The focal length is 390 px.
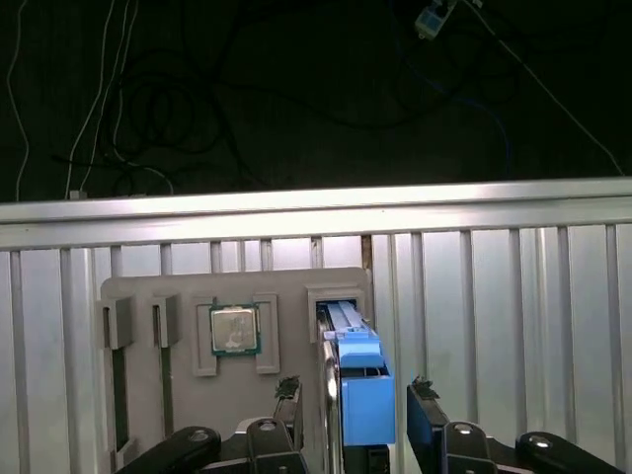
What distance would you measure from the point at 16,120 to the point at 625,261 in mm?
1481

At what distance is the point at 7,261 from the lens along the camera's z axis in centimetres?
30.5

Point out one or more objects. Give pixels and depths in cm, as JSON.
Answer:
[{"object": "disk", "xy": [361, 379], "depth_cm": 15.2}, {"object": "square processor chip", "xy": [234, 330], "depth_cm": 29.0}, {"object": "ribbed metal table", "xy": [513, 296], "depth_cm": 31.4}, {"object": "grey fixture plate", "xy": [285, 284], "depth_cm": 30.3}]

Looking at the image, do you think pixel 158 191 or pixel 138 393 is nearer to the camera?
pixel 138 393

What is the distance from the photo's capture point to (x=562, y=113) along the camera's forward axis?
3.750ft

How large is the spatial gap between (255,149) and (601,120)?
1.029 m

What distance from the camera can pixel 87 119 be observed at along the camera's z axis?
45.38 inches

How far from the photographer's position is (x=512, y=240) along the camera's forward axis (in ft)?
1.030

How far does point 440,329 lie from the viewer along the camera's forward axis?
0.313 meters

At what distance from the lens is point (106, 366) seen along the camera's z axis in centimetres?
29.8

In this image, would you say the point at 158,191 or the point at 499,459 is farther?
the point at 158,191

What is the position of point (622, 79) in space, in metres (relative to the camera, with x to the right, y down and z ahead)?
(0.908, -0.480, 1.143)

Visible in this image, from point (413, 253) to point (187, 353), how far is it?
0.194 m

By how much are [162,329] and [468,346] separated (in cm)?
23.7

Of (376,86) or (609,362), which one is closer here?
(609,362)

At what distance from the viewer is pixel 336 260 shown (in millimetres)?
311

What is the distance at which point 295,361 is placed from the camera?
30.2 centimetres

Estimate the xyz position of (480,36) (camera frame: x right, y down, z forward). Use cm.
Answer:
(48.3, -60.2, 113.2)
